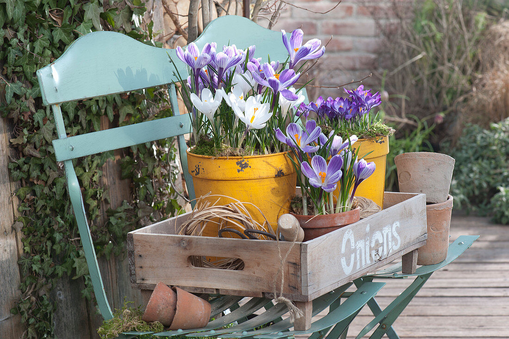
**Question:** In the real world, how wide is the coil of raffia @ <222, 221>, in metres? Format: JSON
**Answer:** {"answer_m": 0.135}

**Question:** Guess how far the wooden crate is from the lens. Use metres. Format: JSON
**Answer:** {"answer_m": 1.192}

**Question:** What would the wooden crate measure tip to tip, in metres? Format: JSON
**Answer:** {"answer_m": 0.467}

